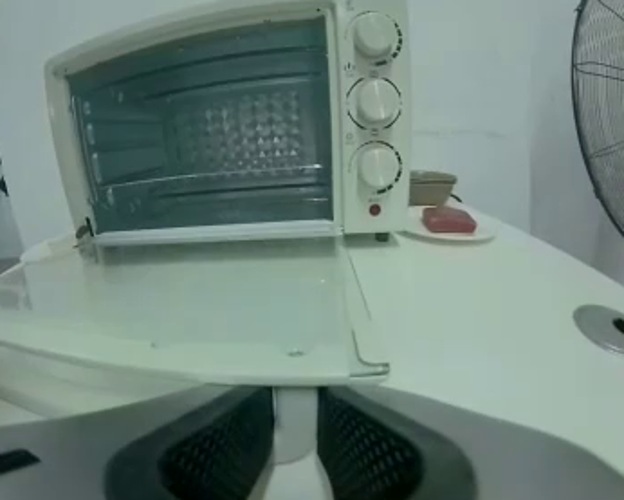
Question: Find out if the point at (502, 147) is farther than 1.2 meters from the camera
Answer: Nope

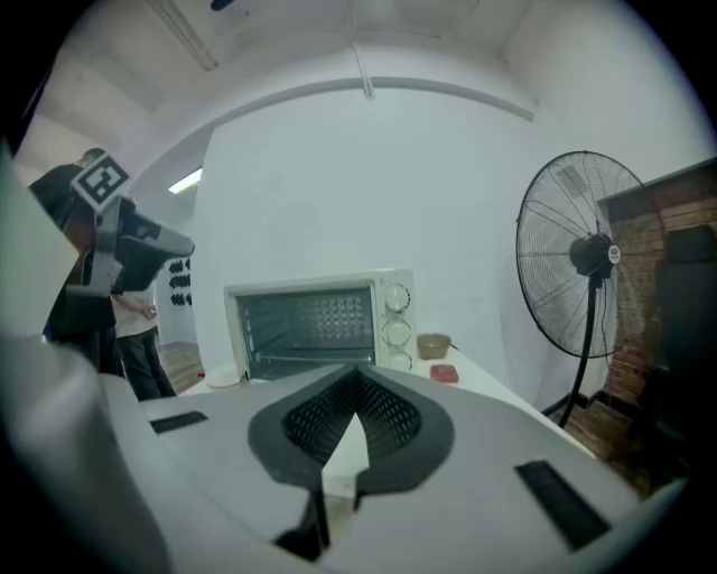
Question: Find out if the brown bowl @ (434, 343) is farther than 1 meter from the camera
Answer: Nope

